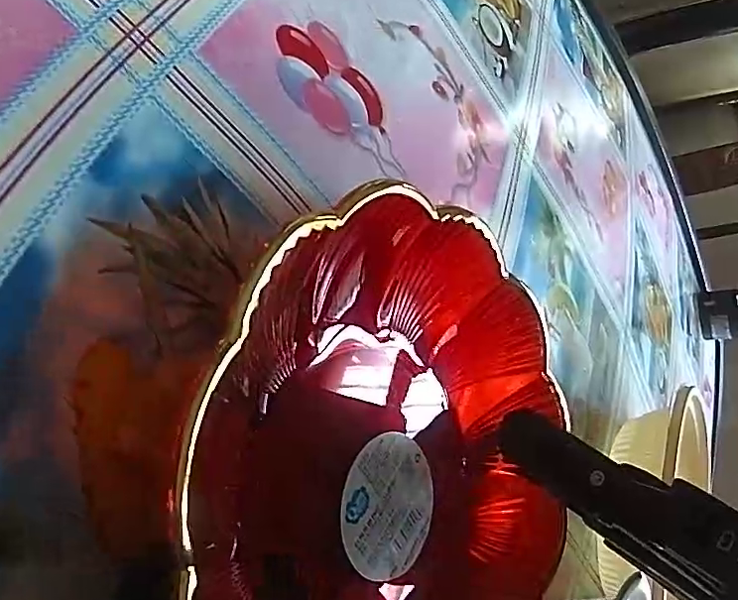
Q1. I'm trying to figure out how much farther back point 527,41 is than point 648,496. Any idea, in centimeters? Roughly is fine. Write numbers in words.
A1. Fourteen centimetres.

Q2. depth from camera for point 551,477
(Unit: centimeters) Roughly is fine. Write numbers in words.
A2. Nineteen centimetres.

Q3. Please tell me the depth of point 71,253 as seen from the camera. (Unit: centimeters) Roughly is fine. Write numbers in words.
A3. Eleven centimetres.

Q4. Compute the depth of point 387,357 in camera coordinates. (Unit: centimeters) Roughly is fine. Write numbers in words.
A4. Seventeen centimetres.

